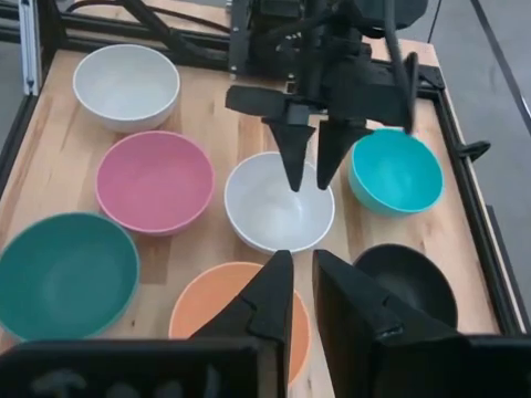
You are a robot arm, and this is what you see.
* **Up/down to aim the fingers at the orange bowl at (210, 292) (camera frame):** down
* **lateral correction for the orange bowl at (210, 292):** 77 mm left
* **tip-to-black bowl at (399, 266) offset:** 176 mm right, 207 mm down, 342 mm forward
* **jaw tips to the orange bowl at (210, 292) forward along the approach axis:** 262 mm
